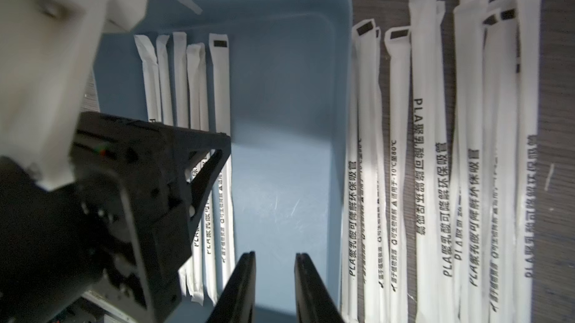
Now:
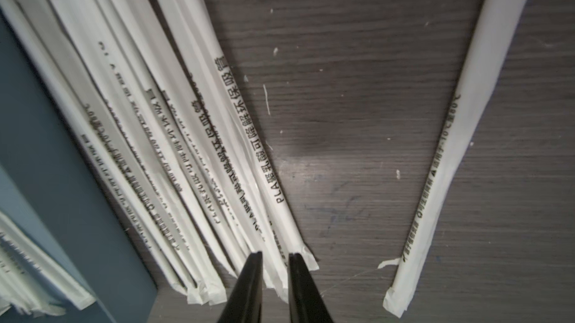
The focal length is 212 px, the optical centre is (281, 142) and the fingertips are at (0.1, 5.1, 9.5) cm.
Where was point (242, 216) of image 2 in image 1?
[484, 278]
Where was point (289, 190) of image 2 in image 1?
[537, 267]
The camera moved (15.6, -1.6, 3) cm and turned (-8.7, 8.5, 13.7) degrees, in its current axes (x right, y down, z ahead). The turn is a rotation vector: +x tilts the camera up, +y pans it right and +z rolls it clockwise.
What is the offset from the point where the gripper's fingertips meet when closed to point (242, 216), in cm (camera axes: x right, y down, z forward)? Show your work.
Match in image 1: (484, 278)
Lens distortion: small
With the camera's turn undone = (484, 278) rotated by (8.7, -8.5, -13.7) degrees = (439, 186)
Parallax in x = 439 - 242 = 197 px
Pixels from centre = 439 - 281 = 158 px
Depth = (focal length * move right - pixels from centre * move ahead) / parallax = (212 * 15.6 - 158 * 3) / 197 = (3307.2 - 474) / 197 = 2833.2 / 197 = 14.4 cm
Right of the camera ≈ -2.7 cm
Down from the camera ≈ 4.7 cm
Offset = (right, down, depth) - fingertips = (-2.7, 4.7, 14.4) - (0.1, 5.1, 9.5) = (-2.8, -0.4, 4.9) cm
Between the fingers? no
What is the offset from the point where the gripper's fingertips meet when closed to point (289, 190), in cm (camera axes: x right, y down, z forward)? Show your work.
Match in image 1: (537, 267)
Lens distortion: small
With the camera's turn undone = (537, 267) rotated by (8.7, -8.5, -13.7) degrees = (475, 166)
Parallax in x = 475 - 289 = 186 px
Pixels from centre = 475 - 281 = 194 px
Depth = (focal length * move right - pixels from centre * move ahead) / parallax = (212 * 15.6 - 194 * 3) / 186 = (3307.2 - 582) / 186 = 2725.2 / 186 = 14.7 cm
Right of the camera ≈ 0.6 cm
Down from the camera ≈ 3.1 cm
Offset = (right, down, depth) - fingertips = (0.6, 3.1, 14.7) - (0.1, 5.1, 9.5) = (0.5, -2.0, 5.2) cm
Between the fingers? no
